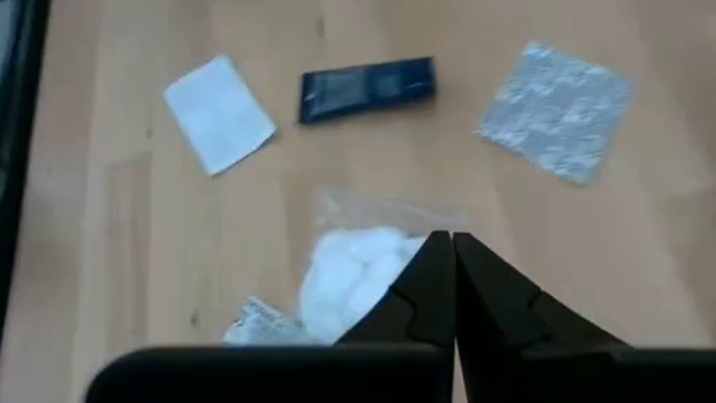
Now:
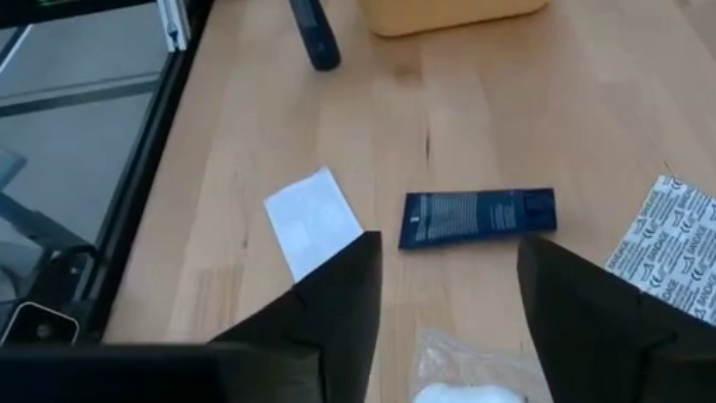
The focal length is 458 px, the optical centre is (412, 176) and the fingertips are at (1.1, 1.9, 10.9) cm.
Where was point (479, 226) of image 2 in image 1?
[369, 96]
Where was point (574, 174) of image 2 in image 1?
[456, 46]
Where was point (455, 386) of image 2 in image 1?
[351, 230]
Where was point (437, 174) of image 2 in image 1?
[330, 53]
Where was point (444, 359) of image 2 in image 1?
[342, 207]
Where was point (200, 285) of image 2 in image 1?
[109, 177]
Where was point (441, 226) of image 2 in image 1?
[335, 100]
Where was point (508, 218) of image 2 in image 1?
[393, 86]
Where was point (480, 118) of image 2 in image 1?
out of view
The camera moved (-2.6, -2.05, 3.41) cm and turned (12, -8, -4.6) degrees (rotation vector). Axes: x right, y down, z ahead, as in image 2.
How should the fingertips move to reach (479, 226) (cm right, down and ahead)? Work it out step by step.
Match in image 1: (369, 96)
Lens distortion: small
With the camera's turn undone = (369, 96) rotated by (-12, 8, 4.6) degrees = (436, 192)
Shift in x = 436 - 479 = -43 px
Pixels from centre = 436 - 412 = 24 px
Depth = (focal length × move right - pixels from centre × move ahead) / shift = (458 × (-2.6) - 24 × 3.41) / (-43) = (-1190.8 - 81.84) / (-43) = -1272.64 / (-43) = 29.6 cm
Right of the camera = (x - centre x) × depth / focal length = (479 - 412) × 29.6 / 458 = 4.3 cm
Down from the camera = (y - centre y) × depth / focal length = (226 - 176) × 29.6 / 458 = 3.2 cm
From the fingertips = (right, down, depth) - fingertips = (4.3, 3.2, 29.6) - (1.1, 1.9, 10.9) = (3.2, 1.3, 18.7) cm
Between the fingers? no
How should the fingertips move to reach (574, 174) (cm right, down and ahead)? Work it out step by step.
Match in image 1: (456, 46)
Lens distortion: small
With the camera's turn undone = (456, 46) rotated by (-12, 8, 4.6) degrees = (526, 150)
Shift in x = 526 - 574 = -48 px
Pixels from centre = 526 - 412 = 114 px
Depth = (focal length × move right - pixels from centre × move ahead) / shift = (458 × (-2.6) - 114 × 3.41) / (-48) = (-1190.8 - 388.74) / (-48) = -1579.54 / (-48) = 32.9 cm
Right of the camera = (x - centre x) × depth / focal length = (574 - 412) × 32.9 / 458 = 11.6 cm
Down from the camera = (y - centre y) × depth / focal length = (174 - 176) × 32.9 / 458 = -0.1 cm
From the fingertips = (right, down, depth) - fingertips = (11.6, -0.1, 32.9) - (1.1, 1.9, 10.9) = (10.5, -2.0, 22.0) cm
Between the fingers? no
